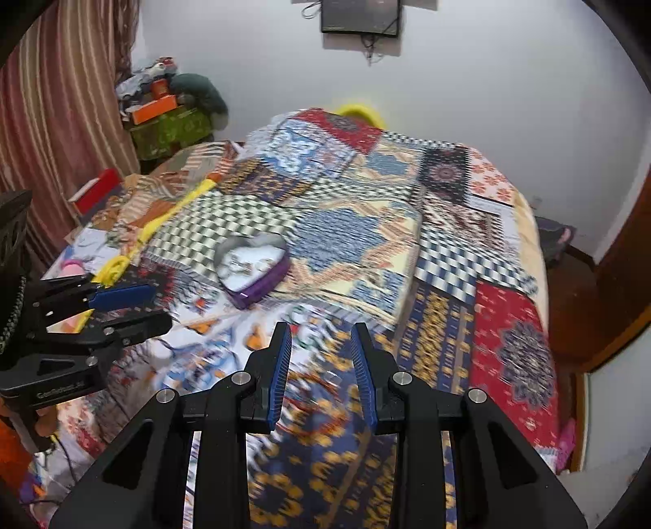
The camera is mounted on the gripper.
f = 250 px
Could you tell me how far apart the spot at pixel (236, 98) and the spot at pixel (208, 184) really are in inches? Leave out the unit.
47.2
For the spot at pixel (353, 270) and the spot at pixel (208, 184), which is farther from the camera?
spot at pixel (208, 184)
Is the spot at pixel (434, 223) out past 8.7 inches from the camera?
yes
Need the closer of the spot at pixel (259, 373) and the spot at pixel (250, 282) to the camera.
spot at pixel (259, 373)
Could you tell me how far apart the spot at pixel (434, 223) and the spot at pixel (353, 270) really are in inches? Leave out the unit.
8.0
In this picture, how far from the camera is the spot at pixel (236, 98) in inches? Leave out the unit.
52.6
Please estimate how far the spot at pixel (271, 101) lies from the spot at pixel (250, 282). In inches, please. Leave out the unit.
59.1
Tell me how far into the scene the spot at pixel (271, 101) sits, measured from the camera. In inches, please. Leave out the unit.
51.6
